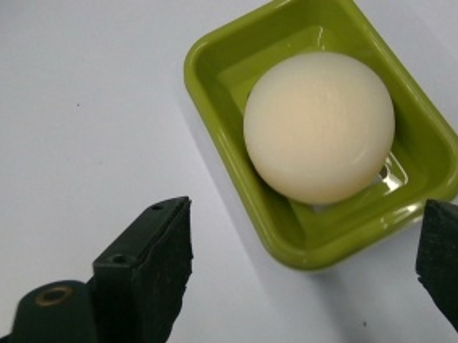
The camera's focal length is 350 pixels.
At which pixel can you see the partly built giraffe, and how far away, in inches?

I can't find the partly built giraffe in this picture.

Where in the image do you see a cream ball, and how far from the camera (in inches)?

(x=320, y=126), 5.7 inches

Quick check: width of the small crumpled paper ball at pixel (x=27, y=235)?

I can't answer that: there isn't a small crumpled paper ball in the photo.

